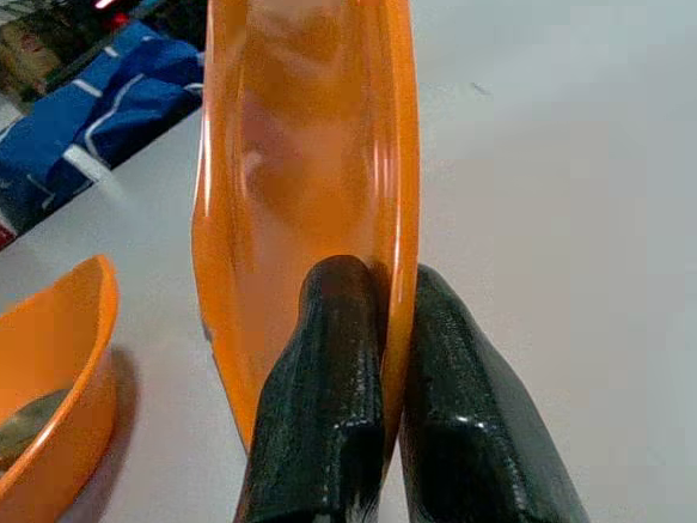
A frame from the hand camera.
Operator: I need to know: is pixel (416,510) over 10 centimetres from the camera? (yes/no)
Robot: no
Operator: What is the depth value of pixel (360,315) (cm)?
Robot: about 7.0 centimetres
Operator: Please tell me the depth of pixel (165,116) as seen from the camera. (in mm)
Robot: about 728 millimetres
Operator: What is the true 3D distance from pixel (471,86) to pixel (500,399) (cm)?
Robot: about 29.2 centimetres
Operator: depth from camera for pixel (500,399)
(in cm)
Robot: about 6.3 centimetres
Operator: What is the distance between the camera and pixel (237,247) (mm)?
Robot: about 224 millimetres
